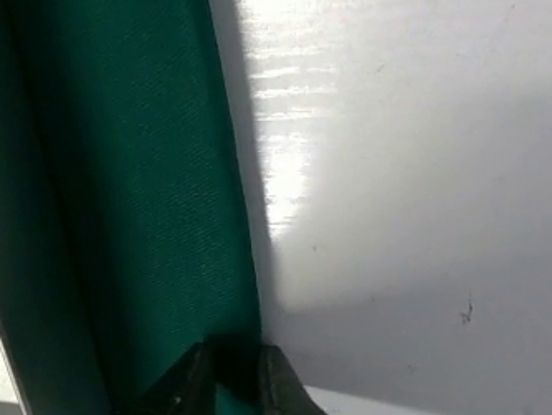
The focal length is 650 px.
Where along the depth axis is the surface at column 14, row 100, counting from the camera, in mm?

approx. 130 mm

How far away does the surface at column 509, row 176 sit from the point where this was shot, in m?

approx. 0.113 m

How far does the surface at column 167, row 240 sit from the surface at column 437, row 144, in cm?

approx. 5.6 cm

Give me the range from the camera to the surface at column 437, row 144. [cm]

approx. 11.5 cm

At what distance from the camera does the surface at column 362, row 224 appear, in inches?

approx. 4.9 in

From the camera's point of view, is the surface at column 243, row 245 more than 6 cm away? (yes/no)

yes

